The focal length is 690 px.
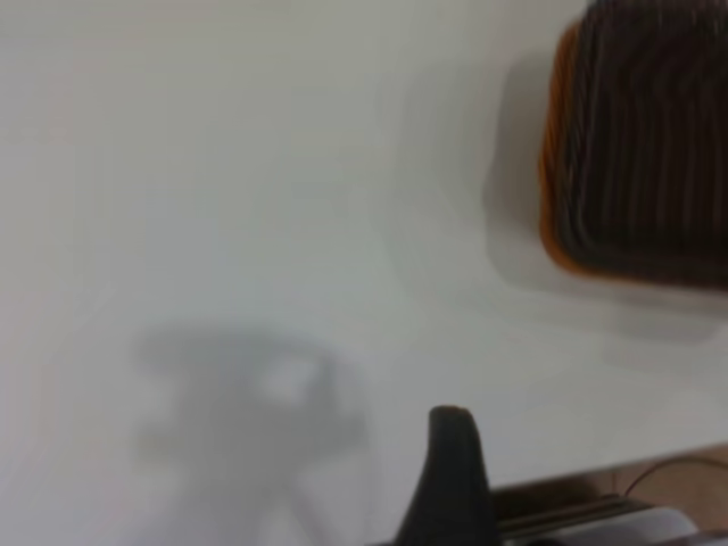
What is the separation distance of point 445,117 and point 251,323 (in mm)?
235

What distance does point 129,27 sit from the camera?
56.5 cm

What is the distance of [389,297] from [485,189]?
0.402ft

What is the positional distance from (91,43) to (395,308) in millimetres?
321

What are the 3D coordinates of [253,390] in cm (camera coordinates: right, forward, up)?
(-9.2, 54.3, -8.5)

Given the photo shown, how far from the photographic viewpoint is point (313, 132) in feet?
1.88

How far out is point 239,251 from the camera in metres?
0.56

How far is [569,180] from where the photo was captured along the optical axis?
479 millimetres

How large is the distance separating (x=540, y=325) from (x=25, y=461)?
0.41 m

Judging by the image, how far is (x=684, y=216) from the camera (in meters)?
0.50

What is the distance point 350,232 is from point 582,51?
0.22 metres

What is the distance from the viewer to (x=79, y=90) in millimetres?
555

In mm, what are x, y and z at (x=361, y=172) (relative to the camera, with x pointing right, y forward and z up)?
(-9, 574, 90)

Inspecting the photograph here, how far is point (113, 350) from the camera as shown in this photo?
1.756ft

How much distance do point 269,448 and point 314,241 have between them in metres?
0.17

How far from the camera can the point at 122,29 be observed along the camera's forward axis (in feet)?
1.85

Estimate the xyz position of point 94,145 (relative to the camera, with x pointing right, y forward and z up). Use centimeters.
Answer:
(-21.7, 55.1, 10.7)

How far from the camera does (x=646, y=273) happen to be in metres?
0.48
